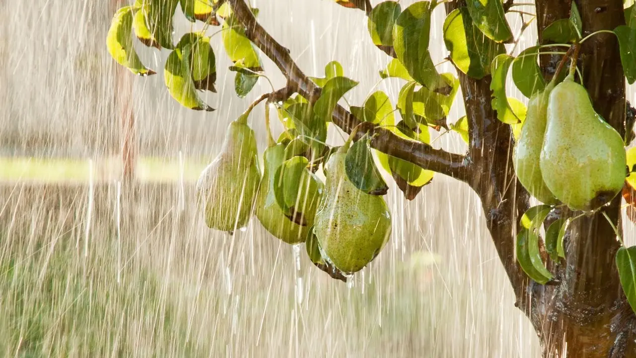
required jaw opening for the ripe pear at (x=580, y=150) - 5.4 cm
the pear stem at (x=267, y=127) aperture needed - 0.3 cm
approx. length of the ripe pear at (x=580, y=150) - 8.3 cm
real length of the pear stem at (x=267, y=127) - 3.4 cm
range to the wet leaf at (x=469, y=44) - 78.9 cm
